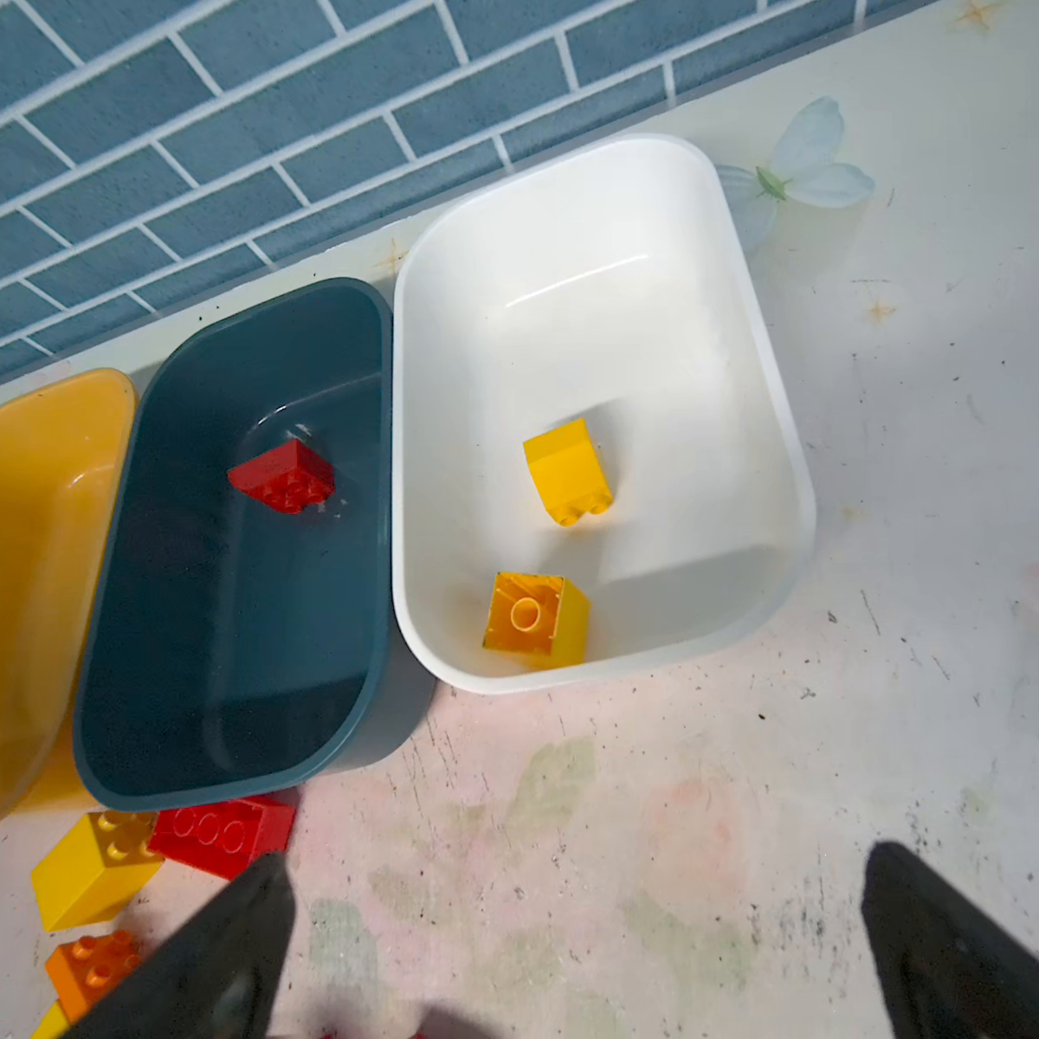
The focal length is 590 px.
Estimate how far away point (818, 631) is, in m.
0.248
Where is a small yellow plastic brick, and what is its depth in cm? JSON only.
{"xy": [536, 611], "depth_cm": 24.8}
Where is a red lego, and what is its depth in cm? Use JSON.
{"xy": [288, 478], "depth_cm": 33.0}
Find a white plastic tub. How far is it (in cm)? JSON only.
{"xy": [577, 300], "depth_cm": 34.4}
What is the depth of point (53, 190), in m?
0.422
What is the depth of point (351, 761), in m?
0.246
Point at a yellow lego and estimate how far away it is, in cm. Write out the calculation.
Pixel: (565, 467)
Edge pixels: (551, 431), (583, 512)
Span in pixels = sqrt((583 - 551)^2 + (512 - 431)^2) = 87 px
Real span: about 4.0 cm
Distance = focal length * real span / span in pixels = 590 * 4.0 / 87 = 27.1 cm
